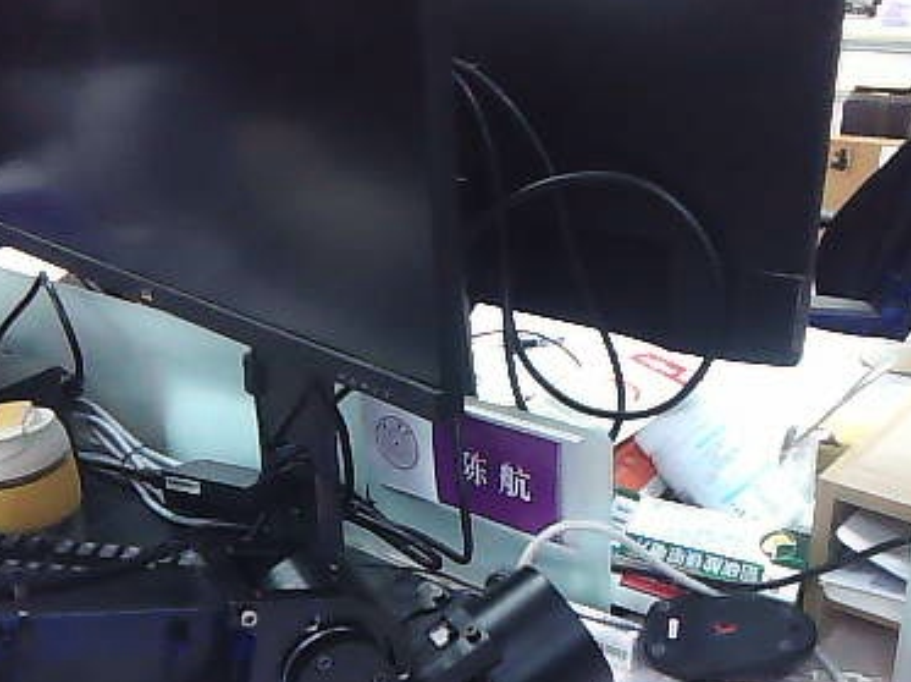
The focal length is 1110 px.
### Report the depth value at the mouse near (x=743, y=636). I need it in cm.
72.4 centimetres

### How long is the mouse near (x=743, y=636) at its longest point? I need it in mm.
111 millimetres

